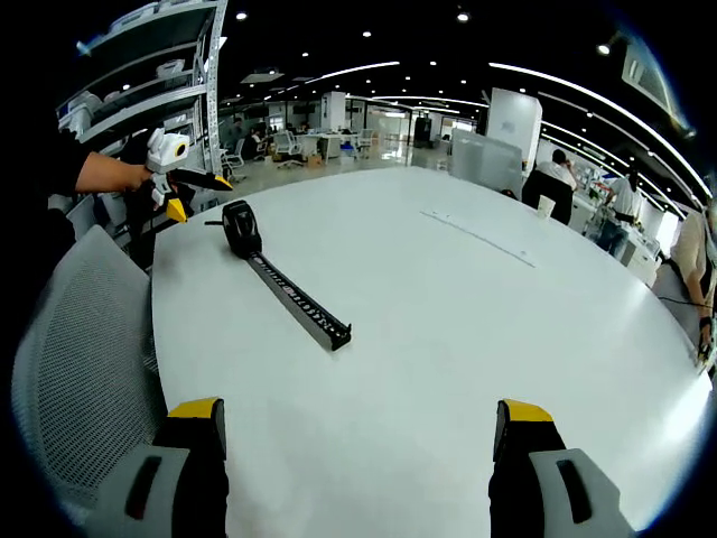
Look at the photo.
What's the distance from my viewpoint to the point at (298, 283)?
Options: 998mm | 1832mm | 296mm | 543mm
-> 296mm
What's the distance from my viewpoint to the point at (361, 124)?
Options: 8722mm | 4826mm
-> 4826mm
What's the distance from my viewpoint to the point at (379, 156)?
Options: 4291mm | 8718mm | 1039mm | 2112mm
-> 4291mm
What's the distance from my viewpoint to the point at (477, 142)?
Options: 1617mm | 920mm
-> 920mm
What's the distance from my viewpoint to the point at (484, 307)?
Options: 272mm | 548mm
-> 272mm
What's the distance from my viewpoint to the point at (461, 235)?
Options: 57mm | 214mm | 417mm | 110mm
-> 417mm
